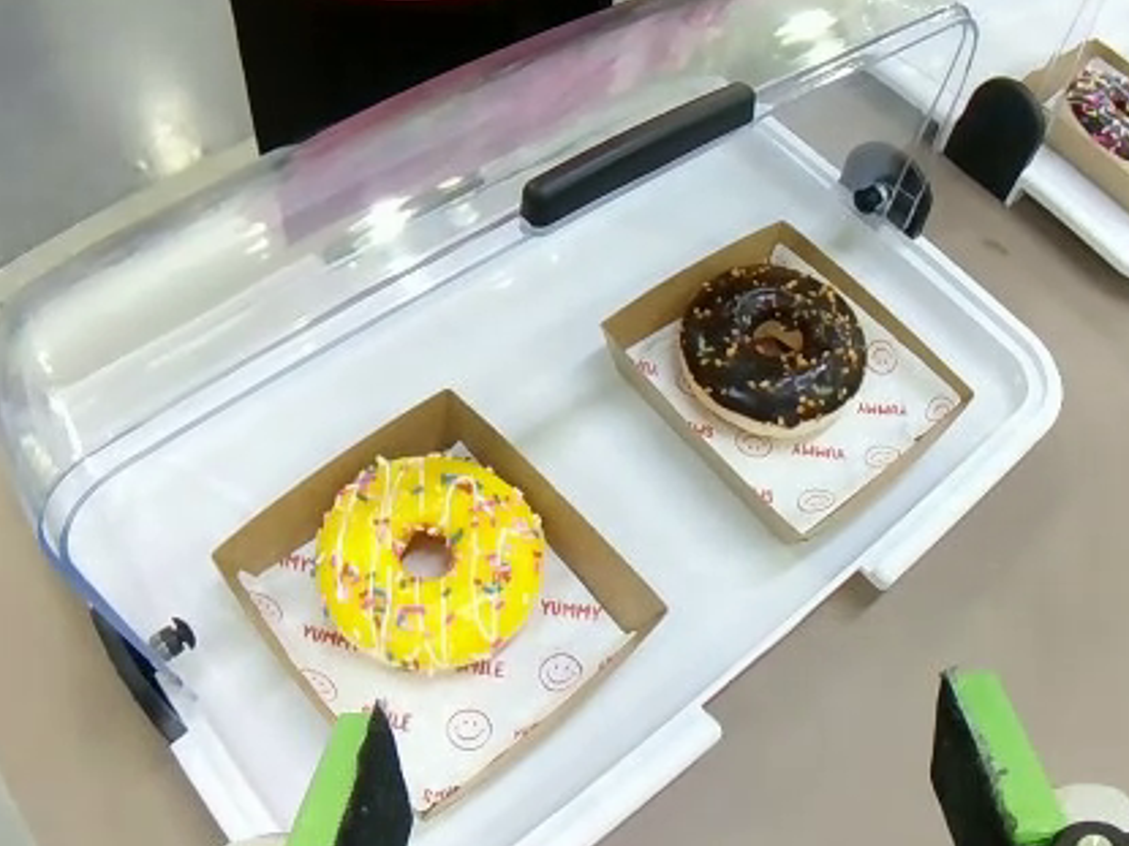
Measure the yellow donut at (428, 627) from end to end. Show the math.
True span ≈ 9.3 cm
Endpoints: (316, 563), (542, 563)
Span in pixels = 542 - 316 = 226 px
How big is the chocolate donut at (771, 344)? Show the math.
True span ≈ 9.2 cm
Endpoints: (681, 350), (863, 350)
Span in pixels = 863 - 681 = 182 px
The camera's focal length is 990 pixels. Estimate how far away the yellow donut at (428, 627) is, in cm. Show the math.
Depth = focal length * true span / span in pixels = 990 * 9.3 / 226 = 40.7 cm
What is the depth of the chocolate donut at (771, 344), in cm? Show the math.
Depth = focal length * true span / span in pixels = 990 * 9.2 / 182 = 50.0 cm
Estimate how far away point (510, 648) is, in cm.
40.6
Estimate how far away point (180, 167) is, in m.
1.752
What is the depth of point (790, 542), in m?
0.437
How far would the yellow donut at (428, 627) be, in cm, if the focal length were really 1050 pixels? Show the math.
Depth = focal length * true span / span in pixels = 1050 * 9.3 / 226 = 43.2 cm
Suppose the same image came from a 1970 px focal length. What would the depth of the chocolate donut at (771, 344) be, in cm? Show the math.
Depth = focal length * true span / span in pixels = 1970 * 9.2 / 182 = 99.6 cm
